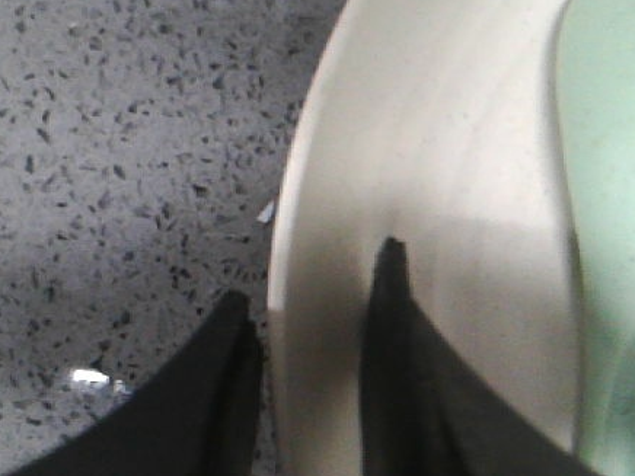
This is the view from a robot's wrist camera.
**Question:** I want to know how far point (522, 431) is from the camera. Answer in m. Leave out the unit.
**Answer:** 0.083

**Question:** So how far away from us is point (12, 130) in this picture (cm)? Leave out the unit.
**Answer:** 14.1

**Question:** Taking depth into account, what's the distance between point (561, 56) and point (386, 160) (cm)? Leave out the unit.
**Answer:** 3.9

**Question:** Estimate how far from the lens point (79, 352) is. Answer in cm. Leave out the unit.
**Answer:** 14.4

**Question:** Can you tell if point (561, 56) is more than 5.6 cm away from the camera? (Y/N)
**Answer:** Y

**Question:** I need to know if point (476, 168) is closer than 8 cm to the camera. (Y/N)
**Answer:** N

